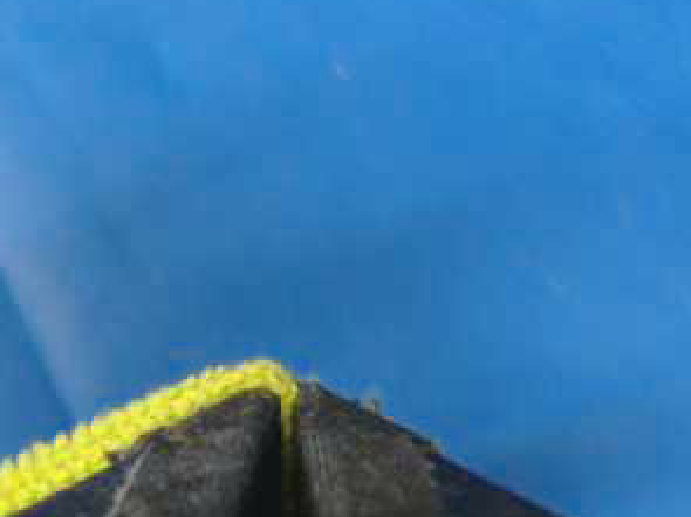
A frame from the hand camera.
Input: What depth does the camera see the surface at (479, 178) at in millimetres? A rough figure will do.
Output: 262 millimeters
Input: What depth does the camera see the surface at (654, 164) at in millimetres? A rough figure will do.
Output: 263 millimeters
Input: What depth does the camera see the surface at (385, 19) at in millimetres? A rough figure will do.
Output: 271 millimeters
